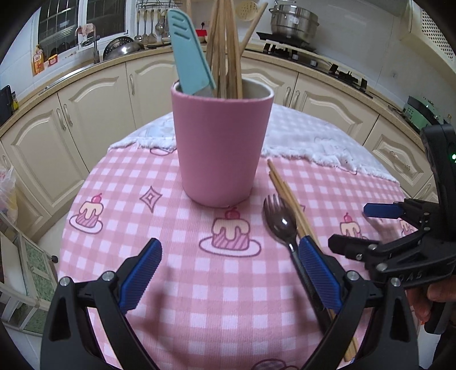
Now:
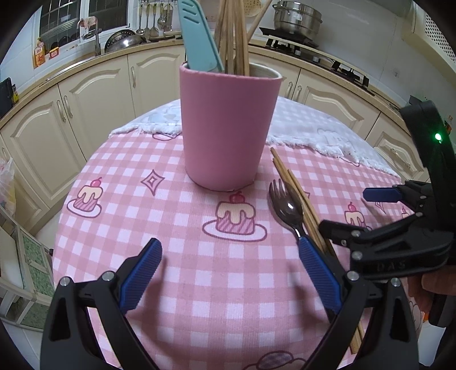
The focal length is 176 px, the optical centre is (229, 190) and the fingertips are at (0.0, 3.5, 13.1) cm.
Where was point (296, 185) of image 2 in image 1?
[292, 197]
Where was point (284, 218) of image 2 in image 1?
[278, 233]
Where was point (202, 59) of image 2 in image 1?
[194, 76]
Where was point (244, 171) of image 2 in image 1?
[239, 188]
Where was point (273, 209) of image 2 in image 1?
[267, 225]
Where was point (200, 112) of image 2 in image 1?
[192, 135]
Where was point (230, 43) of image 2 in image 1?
[223, 57]
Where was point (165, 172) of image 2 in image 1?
[162, 188]
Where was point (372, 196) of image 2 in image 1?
[372, 211]
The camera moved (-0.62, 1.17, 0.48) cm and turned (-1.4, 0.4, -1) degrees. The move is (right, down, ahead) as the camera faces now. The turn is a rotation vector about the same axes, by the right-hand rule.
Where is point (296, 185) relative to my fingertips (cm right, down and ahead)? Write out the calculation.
In image 1: (292, 197)
Lens distortion: too large to triangulate
Depth by eye ≈ 18.7 cm
Right of the camera ≈ 7.5 cm
Down from the camera ≈ -0.6 cm
Offset = (right, down, depth) - fingertips = (7.5, -0.6, 18.7) - (0.0, 3.5, 13.1) = (7.5, -4.1, 5.6) cm
Between the fingers? no
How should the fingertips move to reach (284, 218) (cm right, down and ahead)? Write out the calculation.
In image 1: (278, 233)
Lens distortion: too large to triangulate
Depth by eye ≈ 15.1 cm
Right of the camera ≈ 4.9 cm
Down from the camera ≈ 2.5 cm
Offset = (right, down, depth) - fingertips = (4.9, 2.5, 15.1) - (0.0, 3.5, 13.1) = (4.9, -1.0, 2.0) cm
Between the fingers? no
